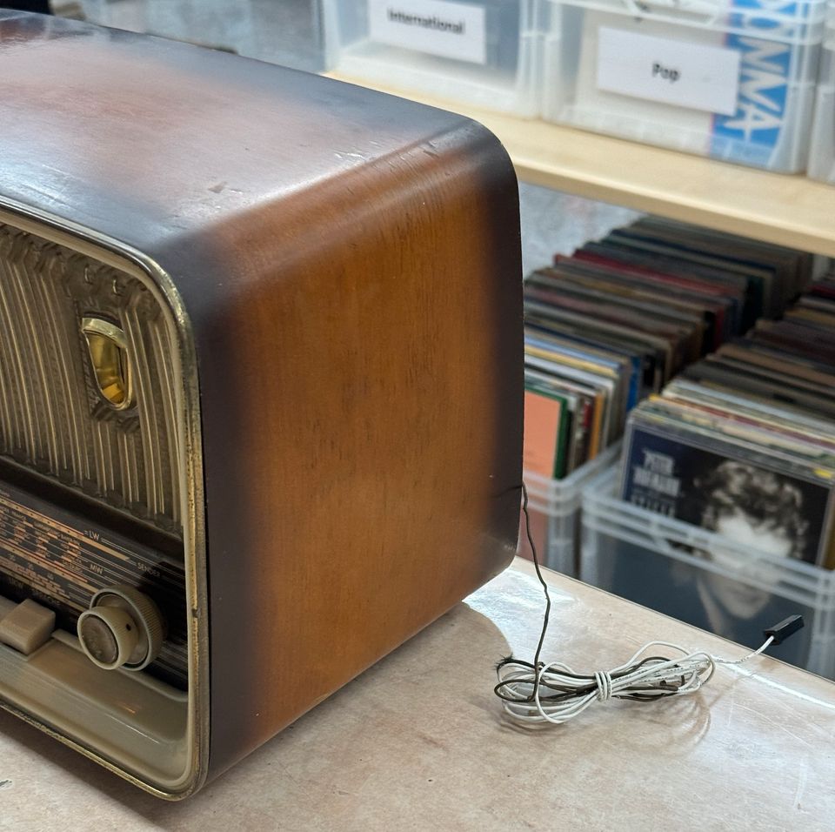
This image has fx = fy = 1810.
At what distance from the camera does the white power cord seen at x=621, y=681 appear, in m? 1.36
